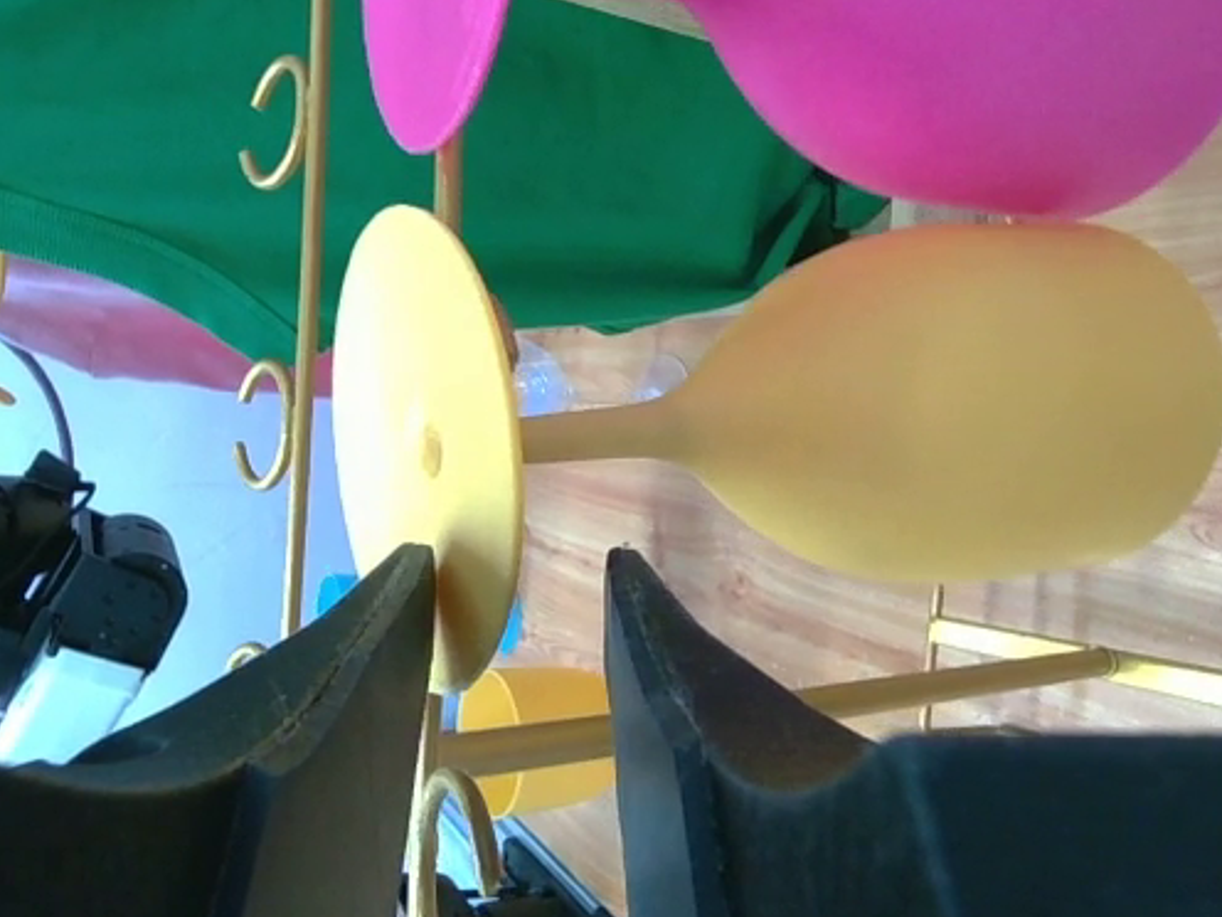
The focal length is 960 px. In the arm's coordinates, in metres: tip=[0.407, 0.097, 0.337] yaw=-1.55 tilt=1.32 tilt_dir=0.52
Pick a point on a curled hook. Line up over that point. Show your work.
Curled hook: at (262, 370)
Where the gripper would land: (518, 570)
Error right in the picture ~ -0.113 m
Error up in the picture ~ 0.052 m
Picture right, in the arm's axes = (cos(yaw), sin(yaw)) = (cos(-1.55), sin(-1.55)) = (0.021, -1.000)
Picture up, in the arm's axes = (-sin(yaw), cos(yaw)) = (1.000, 0.021)
Move = error right * picture right + error up * picture up = -0.113 * (0.021, -1.000) + 0.052 * (1.000, 0.021) = (0.050, 0.114) m
Goal = tip + move = (0.407, 0.097) + (0.050, 0.114) = (0.457, 0.211) m
Length of the move = sqrt(0.050**2 + 0.114**2) = 0.124 m
Lined up before moving (within 0.02 m)? 0.124 >= 0.02, so no
